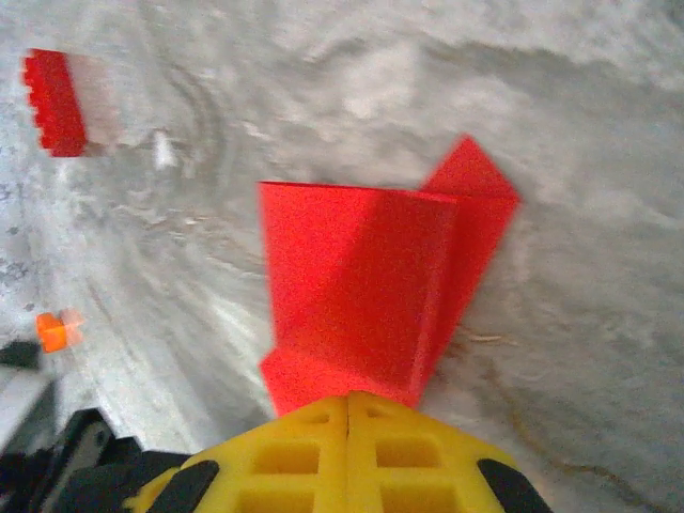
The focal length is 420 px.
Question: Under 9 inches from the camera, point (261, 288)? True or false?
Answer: True.

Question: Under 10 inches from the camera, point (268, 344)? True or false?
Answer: True.

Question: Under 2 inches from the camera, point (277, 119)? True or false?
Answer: False.

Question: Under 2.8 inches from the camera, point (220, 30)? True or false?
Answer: False.

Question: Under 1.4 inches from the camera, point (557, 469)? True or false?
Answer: False.

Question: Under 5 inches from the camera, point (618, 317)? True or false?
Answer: True.

